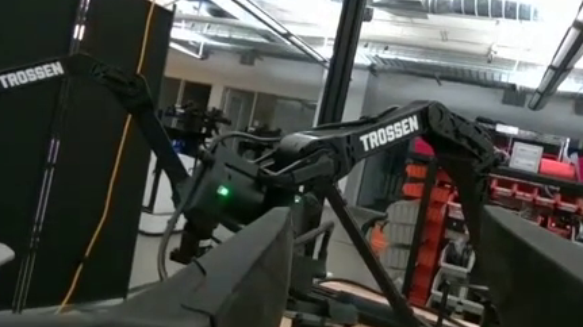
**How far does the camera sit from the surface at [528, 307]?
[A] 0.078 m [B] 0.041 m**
A

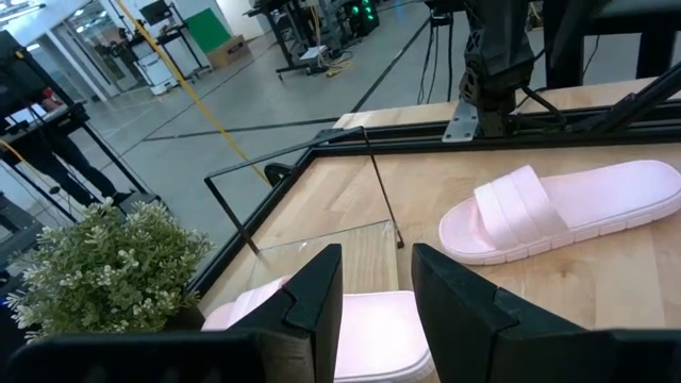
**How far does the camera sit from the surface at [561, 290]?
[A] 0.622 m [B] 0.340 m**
B

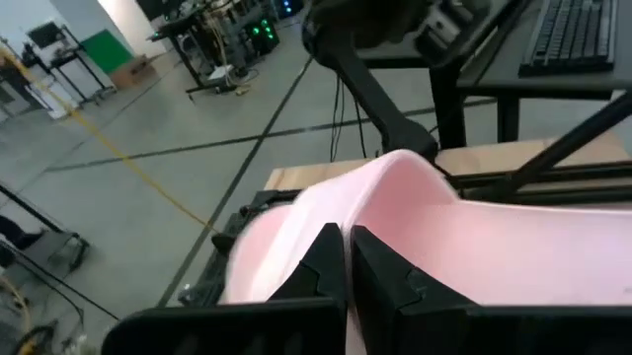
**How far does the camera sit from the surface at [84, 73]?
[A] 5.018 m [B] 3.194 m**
A

